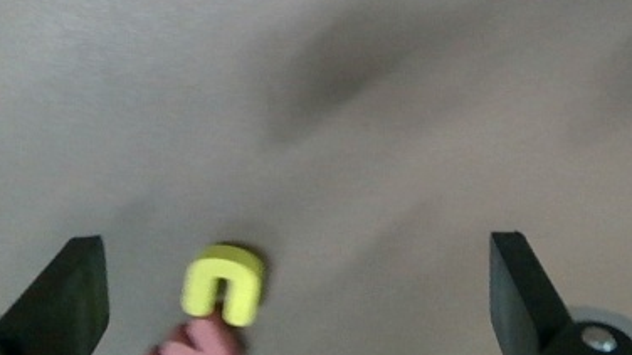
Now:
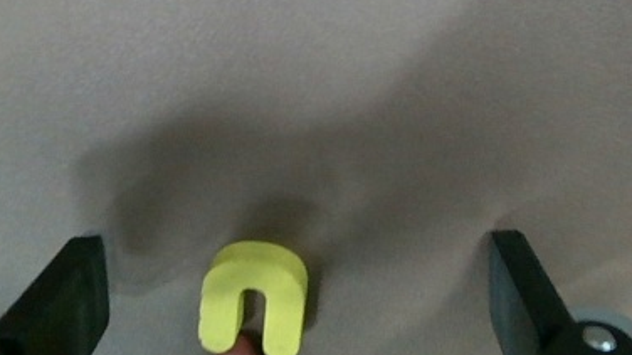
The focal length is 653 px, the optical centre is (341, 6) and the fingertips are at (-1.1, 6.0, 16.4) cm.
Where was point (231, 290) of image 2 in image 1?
[206, 277]
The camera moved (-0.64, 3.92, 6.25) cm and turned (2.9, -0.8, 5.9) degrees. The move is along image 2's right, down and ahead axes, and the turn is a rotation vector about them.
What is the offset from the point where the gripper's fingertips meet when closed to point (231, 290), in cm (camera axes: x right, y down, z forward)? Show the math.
In image 1: (206, 277)
Lens distortion: small
With the camera's turn undone = (206, 277) rotated by (-2.9, 0.8, -5.9) degrees = (243, 328)
Shift in y = 328 − 290 = 38 px
Pixels from centre = 328 − 6 = 322 px
Depth = (focal length × move down − pixels from centre × move ahead) ÷ shift = (653 × 3.92 − 322 × 6.25) ÷ 38 = (2559.76 − 2012.5) ÷ 38 = 547.26 ÷ 38 = 14.4 cm
Right of the camera = (x − centre x) × depth ÷ focal length = (231 − 341) × 14.4 ÷ 653 = -2.4 cm
Down from the camera = (y − centre y) × depth ÷ focal length = (290 − 6) × 14.4 ÷ 653 = 6.3 cm
From the fingertips = (right, down, depth) − fingertips = (-2.4, 6.3, 14.4) − (-1.1, 6.0, 16.4) = (-1.3, 0.3, -2.0) cm
Would the fingertips close on that exact spot? yes
